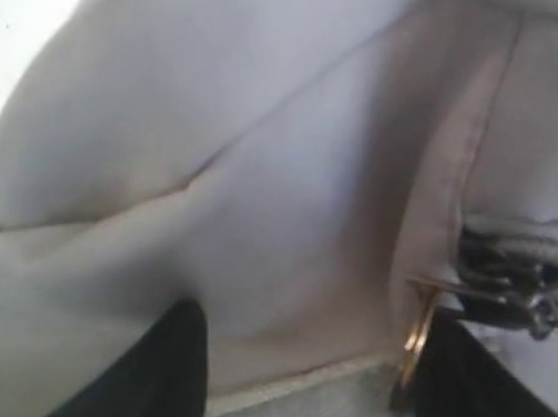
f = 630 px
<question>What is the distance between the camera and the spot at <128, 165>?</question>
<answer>110 mm</answer>
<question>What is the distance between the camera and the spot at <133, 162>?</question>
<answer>110 mm</answer>
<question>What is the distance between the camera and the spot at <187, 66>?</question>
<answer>101 mm</answer>
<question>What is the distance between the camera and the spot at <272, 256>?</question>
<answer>116 mm</answer>
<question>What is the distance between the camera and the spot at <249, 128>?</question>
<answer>106 mm</answer>
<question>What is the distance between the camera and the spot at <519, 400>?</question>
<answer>86 mm</answer>
